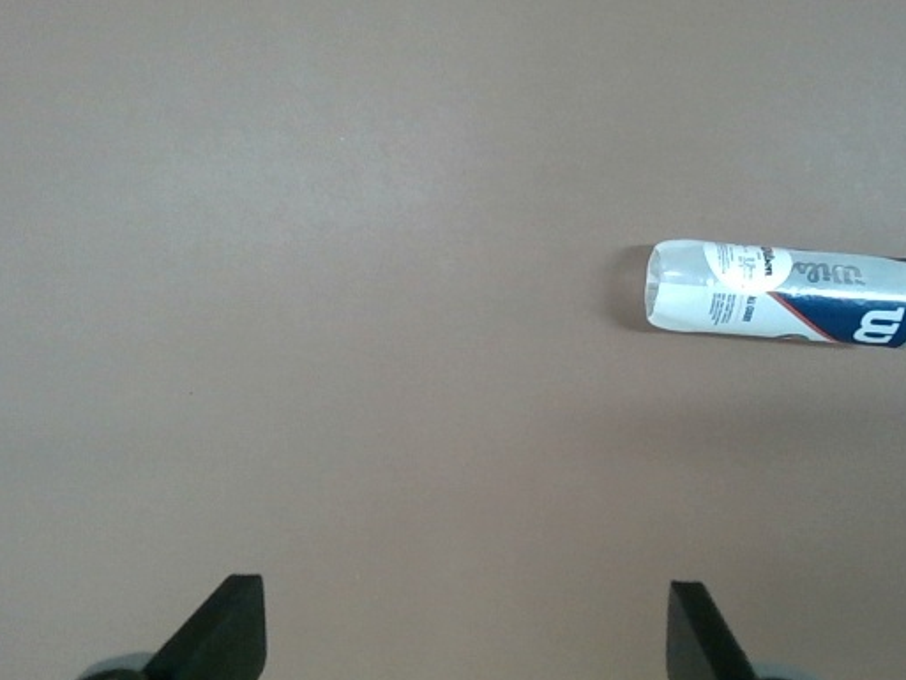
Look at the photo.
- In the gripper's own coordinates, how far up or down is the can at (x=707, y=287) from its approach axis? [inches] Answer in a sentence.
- The up/down move of the end effector in its own frame that lines it up with the can at (x=707, y=287) is 3.4 inches up.
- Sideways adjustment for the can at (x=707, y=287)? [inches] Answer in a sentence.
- The lateral offset of the can at (x=707, y=287) from the gripper fingertips is 6.4 inches to the right.
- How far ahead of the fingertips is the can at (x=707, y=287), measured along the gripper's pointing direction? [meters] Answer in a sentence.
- Only counting the approach direction, the can at (x=707, y=287) is forward of the fingertip plane by 0.378 meters.
